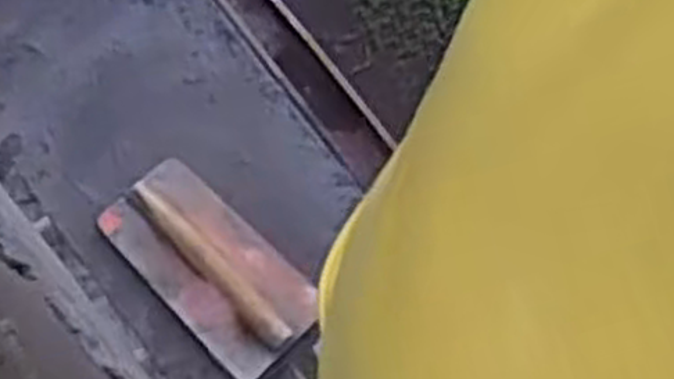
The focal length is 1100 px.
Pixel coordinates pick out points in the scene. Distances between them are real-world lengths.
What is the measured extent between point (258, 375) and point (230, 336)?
0.205 ft

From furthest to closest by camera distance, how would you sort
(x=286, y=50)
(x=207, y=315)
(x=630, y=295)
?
(x=286, y=50) → (x=207, y=315) → (x=630, y=295)

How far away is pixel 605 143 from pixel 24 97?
132.3cm

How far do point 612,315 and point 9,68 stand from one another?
134.1cm

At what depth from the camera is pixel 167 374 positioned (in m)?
1.38

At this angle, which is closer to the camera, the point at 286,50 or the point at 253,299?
the point at 253,299

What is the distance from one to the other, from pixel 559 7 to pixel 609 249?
6.2 cm

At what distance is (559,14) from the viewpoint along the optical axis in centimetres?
27.8

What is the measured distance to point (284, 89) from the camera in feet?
5.06

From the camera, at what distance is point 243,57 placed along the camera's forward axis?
154.2 cm

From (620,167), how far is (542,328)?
5.8 centimetres

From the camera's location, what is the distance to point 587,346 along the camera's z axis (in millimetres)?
284

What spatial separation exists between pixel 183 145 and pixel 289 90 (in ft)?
0.56

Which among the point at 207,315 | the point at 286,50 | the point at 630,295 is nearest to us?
the point at 630,295

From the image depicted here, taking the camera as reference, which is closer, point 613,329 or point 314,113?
point 613,329

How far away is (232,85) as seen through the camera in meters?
1.52

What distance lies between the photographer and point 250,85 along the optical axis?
152.8 cm

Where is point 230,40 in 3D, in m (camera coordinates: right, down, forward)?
(-0.148, -0.207, 1.546)

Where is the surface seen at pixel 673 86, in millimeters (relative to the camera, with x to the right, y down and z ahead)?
(75, -23, 244)

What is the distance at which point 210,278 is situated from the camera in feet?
4.70

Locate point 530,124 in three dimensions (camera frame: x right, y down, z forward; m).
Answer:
(0.051, -0.017, 0.290)

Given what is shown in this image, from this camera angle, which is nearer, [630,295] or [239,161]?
[630,295]

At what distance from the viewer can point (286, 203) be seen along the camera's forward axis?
4.863 ft
